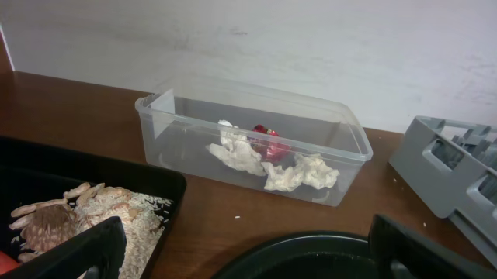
distance, fingertips to the red wrapper located at 273,150 = 221 mm.
